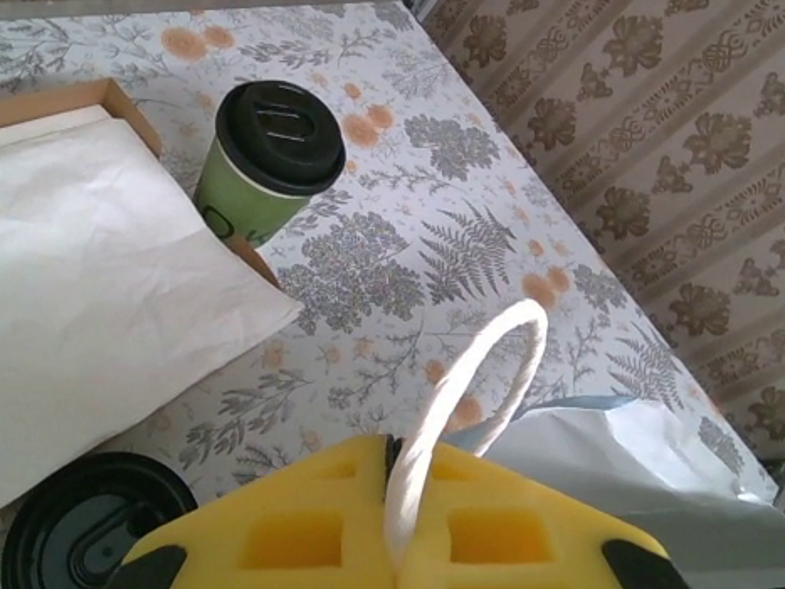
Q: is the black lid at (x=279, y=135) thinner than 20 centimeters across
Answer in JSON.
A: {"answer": true}
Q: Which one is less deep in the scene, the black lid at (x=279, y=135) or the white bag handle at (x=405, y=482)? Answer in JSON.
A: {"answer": "white bag handle"}
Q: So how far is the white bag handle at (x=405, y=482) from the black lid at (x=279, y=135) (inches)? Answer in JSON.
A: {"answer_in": 14.0}
